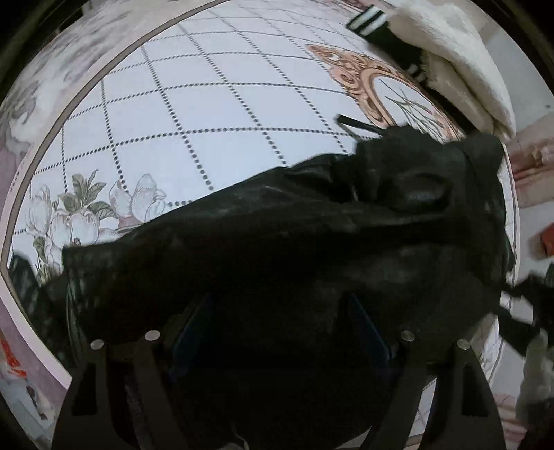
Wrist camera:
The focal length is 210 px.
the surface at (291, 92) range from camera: 16.1 cm
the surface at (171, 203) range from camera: 12.7 cm
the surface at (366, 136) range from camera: 17.4 cm
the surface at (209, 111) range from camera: 14.0 cm
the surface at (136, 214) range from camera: 12.0 cm
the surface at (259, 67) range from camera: 15.9 cm
